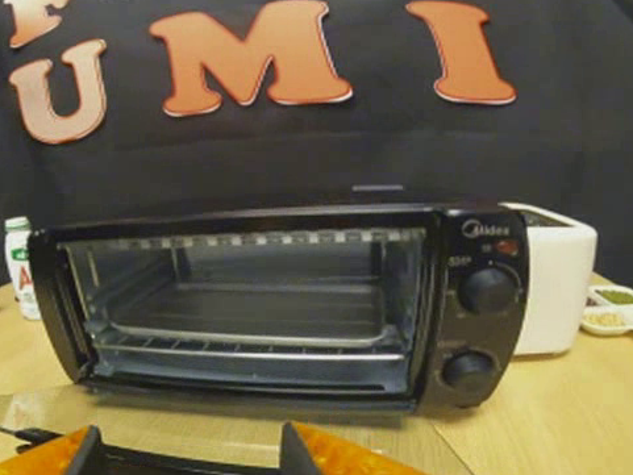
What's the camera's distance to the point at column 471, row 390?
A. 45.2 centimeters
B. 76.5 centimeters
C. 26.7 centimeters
C
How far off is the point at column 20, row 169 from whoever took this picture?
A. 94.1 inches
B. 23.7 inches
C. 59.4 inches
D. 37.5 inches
B
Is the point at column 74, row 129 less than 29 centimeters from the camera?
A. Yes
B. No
B
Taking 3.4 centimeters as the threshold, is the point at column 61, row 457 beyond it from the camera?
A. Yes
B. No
A
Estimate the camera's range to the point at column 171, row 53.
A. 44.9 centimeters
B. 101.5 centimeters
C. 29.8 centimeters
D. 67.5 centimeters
D
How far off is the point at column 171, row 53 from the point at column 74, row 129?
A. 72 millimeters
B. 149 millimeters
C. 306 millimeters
C
